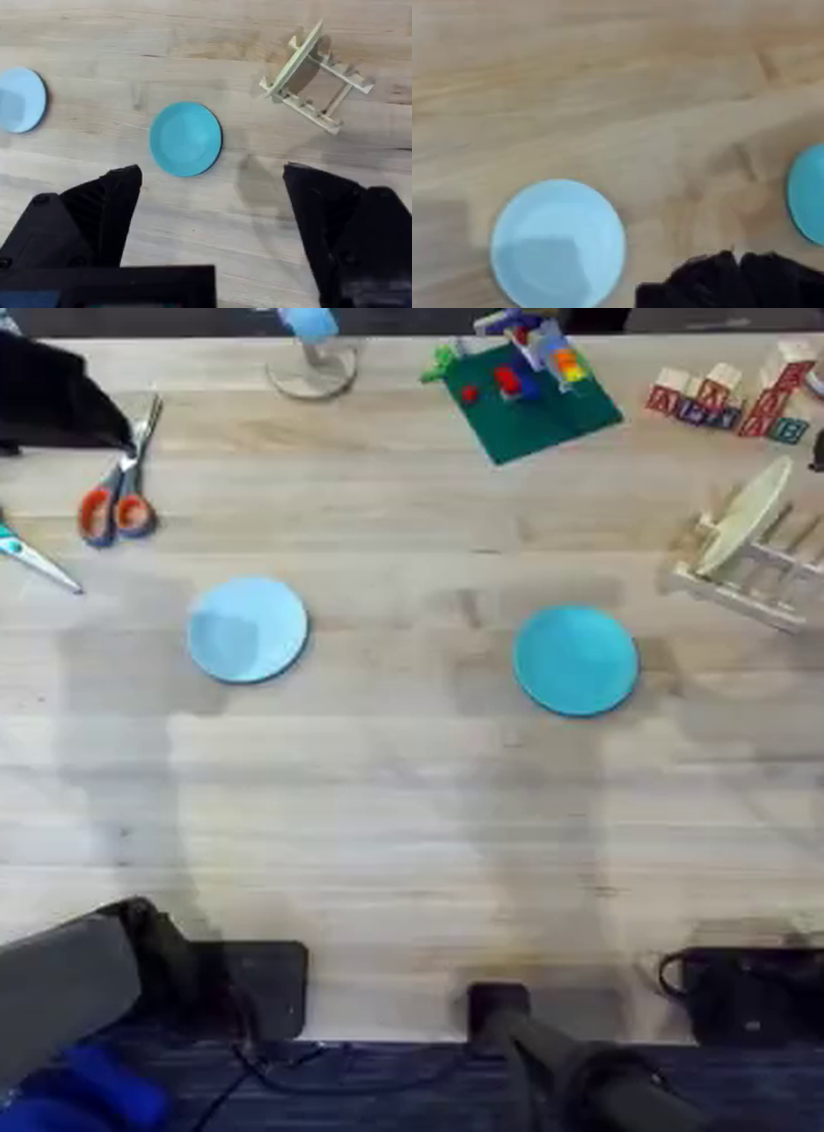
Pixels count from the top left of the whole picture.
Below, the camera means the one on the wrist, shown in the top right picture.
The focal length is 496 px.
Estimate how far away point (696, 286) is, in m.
0.166
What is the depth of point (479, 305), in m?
0.386
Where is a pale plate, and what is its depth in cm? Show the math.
Pixel: (557, 247)
Edges: (488, 248), (625, 248)
Apparent size = 625 - 488 = 137 px
Actual size: about 11.6 cm
Depth = focal length * actual size / apparent size = 496 * 11.6 / 137 = 42.0 cm
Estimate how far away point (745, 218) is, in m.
0.507
